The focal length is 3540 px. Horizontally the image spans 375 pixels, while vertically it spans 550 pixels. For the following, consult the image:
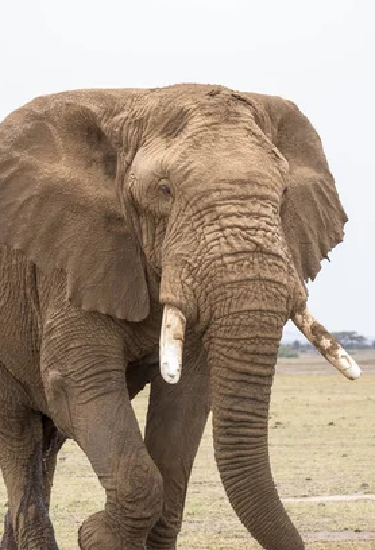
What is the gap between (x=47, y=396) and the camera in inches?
777

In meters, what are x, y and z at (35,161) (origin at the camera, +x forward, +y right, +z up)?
(20.00, -0.86, 0.64)

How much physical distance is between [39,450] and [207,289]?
611 centimetres

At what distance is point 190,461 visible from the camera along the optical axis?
20304 mm

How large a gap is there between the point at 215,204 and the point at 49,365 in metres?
2.75

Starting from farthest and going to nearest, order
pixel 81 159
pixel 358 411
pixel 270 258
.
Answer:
pixel 358 411
pixel 81 159
pixel 270 258

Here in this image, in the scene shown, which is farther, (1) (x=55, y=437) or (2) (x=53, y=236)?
(1) (x=55, y=437)

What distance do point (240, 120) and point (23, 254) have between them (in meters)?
2.47

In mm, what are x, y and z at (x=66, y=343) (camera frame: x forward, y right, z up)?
(19337, -660, -372)

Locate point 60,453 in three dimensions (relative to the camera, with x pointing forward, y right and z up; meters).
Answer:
(41.47, -1.49, -2.10)

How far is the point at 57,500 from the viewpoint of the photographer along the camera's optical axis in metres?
30.4

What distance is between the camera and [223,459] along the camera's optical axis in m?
17.3

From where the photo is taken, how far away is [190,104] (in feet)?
60.2

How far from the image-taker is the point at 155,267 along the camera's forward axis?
61.1 ft

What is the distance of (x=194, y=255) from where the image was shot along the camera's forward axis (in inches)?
676

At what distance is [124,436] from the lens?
18835 mm

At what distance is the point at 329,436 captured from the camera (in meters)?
45.7

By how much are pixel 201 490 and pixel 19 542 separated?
10511 millimetres

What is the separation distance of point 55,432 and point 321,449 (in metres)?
17.7

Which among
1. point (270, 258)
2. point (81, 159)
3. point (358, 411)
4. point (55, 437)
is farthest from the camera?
point (358, 411)

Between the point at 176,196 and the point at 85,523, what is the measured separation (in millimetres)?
2512

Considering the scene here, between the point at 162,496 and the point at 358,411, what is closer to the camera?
the point at 162,496
